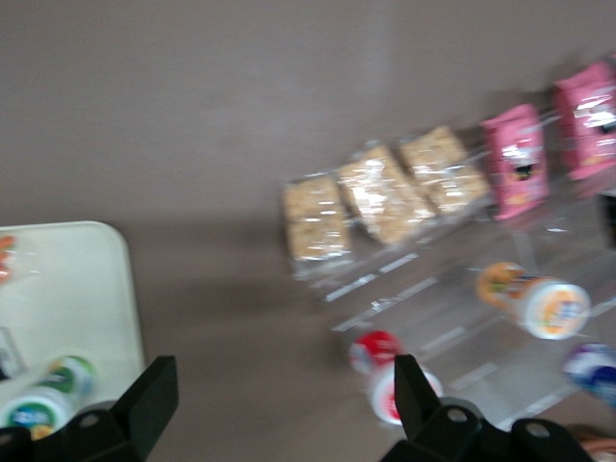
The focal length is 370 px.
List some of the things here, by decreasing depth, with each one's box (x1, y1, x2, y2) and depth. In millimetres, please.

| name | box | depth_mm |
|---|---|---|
| white tray | [0, 221, 144, 406] | 421 |
| pink snack bag | [554, 63, 616, 180] | 418 |
| pink snack bag | [481, 104, 549, 219] | 417 |
| red and white canister | [349, 330, 443, 425] | 360 |
| green and white canister | [0, 356, 94, 440] | 355 |
| blue and white package | [563, 343, 616, 408] | 351 |
| orange and white canister | [476, 262, 591, 340] | 334 |

